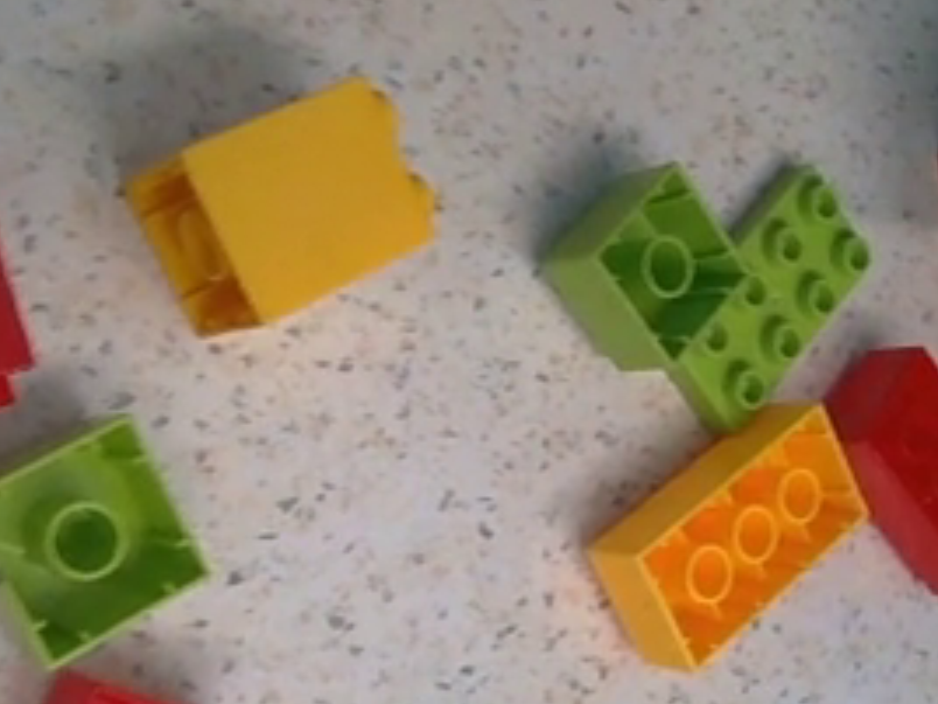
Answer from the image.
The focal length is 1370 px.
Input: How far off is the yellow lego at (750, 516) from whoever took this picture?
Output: The camera is 0.312 m from the yellow lego at (750, 516).
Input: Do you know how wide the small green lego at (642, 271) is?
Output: Close to 0.037 m.
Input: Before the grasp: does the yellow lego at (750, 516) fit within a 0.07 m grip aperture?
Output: Yes.
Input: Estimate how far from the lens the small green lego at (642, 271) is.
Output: Estimated at 0.286 m.
